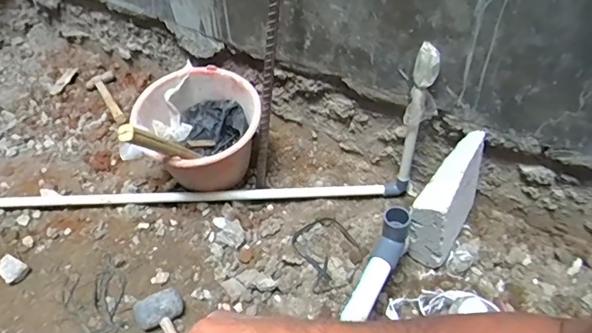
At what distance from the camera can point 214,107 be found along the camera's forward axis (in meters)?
1.099

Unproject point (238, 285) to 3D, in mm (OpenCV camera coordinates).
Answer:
(-122, 253, 951)

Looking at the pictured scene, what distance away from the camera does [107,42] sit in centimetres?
143.1

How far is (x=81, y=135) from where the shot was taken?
128.9 cm

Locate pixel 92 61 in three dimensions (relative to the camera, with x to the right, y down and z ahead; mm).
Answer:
(-692, -359, 1525)

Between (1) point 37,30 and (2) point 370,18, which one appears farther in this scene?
(1) point 37,30

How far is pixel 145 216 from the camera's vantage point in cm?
107.6

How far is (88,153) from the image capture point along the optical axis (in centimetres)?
123.8

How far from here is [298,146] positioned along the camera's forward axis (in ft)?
3.976

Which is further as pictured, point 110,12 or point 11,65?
point 11,65

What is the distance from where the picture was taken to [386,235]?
0.856 metres

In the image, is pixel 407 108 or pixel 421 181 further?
pixel 421 181

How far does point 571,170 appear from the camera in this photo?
87.8 cm

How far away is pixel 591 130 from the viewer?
31.29 inches

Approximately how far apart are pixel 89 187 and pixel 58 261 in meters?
0.223

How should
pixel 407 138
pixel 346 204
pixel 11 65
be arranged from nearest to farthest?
1. pixel 407 138
2. pixel 346 204
3. pixel 11 65

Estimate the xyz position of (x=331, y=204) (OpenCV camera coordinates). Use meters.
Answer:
(0.085, 0.091, 1.064)

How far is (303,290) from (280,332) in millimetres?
597

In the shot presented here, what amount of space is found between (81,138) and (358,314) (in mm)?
933

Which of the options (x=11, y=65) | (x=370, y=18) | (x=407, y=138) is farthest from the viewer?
(x=11, y=65)

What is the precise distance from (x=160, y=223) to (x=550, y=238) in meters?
0.902

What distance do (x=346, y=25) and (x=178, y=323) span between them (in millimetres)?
697

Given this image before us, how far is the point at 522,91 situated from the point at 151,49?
1.015 metres
